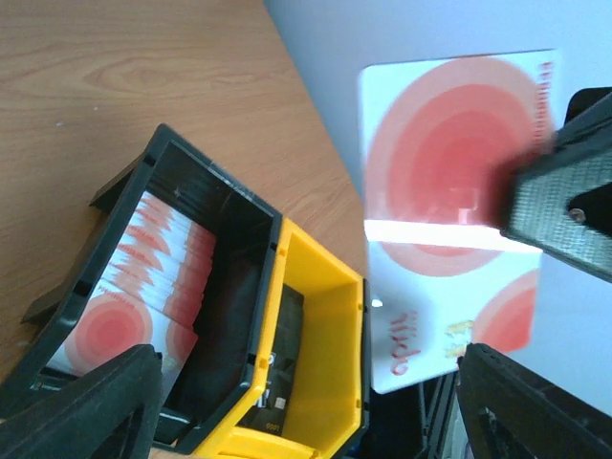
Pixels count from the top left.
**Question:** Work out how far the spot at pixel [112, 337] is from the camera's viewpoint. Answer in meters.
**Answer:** roughly 0.242 meters

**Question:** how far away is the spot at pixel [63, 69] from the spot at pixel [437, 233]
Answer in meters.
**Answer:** roughly 0.324 meters

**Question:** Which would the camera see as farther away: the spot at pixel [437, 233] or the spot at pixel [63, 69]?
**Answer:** the spot at pixel [63, 69]

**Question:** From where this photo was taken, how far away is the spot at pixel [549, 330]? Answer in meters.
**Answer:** roughly 0.595 meters

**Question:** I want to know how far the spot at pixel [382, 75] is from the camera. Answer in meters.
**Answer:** roughly 0.079 meters

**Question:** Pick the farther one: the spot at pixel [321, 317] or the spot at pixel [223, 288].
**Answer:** the spot at pixel [321, 317]

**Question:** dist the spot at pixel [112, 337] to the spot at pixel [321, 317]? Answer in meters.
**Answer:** roughly 0.200 meters

